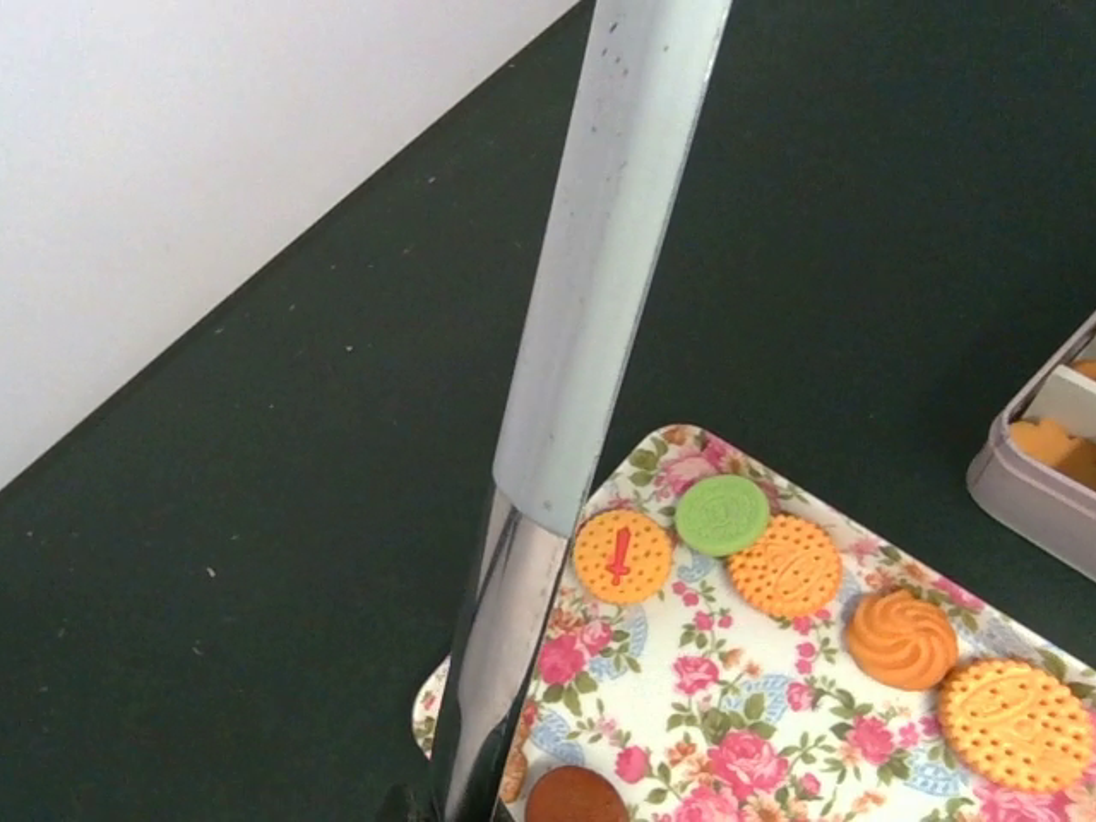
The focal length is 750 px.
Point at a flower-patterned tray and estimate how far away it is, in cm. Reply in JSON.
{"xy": [708, 701], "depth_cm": 33.3}
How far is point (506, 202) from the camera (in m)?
0.531
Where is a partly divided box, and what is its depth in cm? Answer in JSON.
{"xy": [1076, 521], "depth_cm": 29.0}
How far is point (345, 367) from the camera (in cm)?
50.9
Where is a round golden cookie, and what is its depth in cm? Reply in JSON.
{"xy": [1016, 723], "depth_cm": 28.4}
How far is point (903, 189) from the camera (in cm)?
42.5
